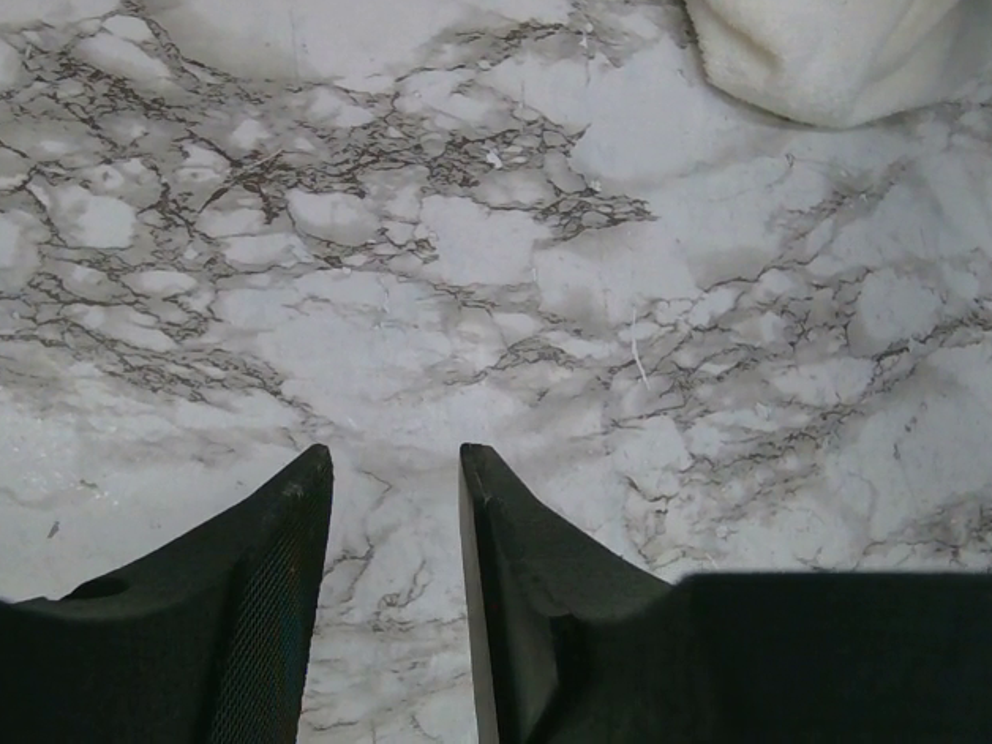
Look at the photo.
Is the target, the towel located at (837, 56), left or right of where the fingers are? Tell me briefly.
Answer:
I'm going with right.
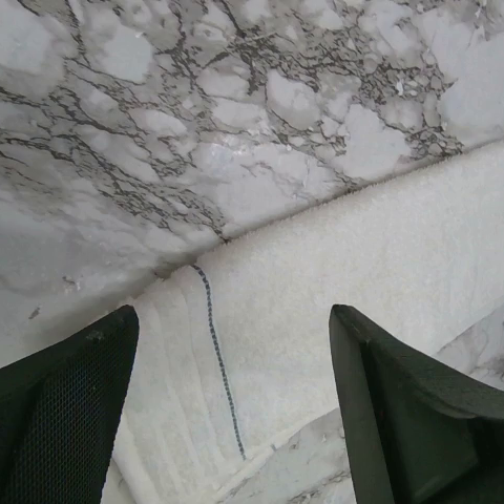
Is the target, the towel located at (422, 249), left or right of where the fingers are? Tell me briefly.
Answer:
I'm going with right.
